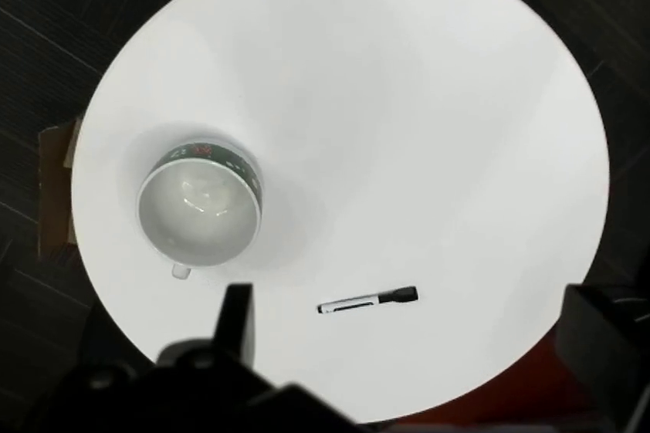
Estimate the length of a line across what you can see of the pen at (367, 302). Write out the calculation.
Physical size ≈ 12.3 cm
Edges: (318, 312), (417, 292)
Apparent size = √((417 - 318)² + (312 - 292)²) = 101 px
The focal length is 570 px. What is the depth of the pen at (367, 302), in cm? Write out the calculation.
Distance from the camera = focal length × physical size / apparent size = 570 × 12.3 / 101 = 69.4 cm
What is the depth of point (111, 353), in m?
1.089
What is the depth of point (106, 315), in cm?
104.7
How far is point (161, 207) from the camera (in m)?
0.592
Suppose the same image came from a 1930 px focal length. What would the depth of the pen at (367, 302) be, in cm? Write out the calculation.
Distance from the camera = focal length × physical size / apparent size = 1930 × 12.3 / 101 = 235.0 cm
